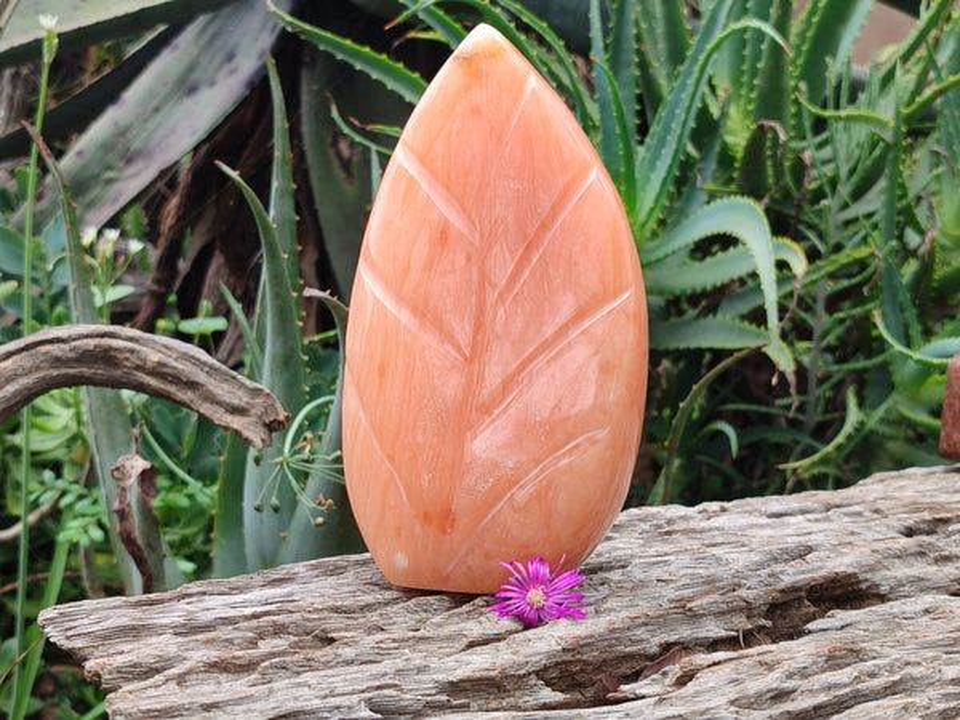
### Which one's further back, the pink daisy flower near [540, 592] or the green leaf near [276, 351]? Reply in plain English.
The green leaf is the more distant one.

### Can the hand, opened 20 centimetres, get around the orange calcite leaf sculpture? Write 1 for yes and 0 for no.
1

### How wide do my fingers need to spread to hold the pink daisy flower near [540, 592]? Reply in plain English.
Looks like 3.5 centimetres.

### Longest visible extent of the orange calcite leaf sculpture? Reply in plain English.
I'd put the orange calcite leaf sculpture at 23.6 centimetres.

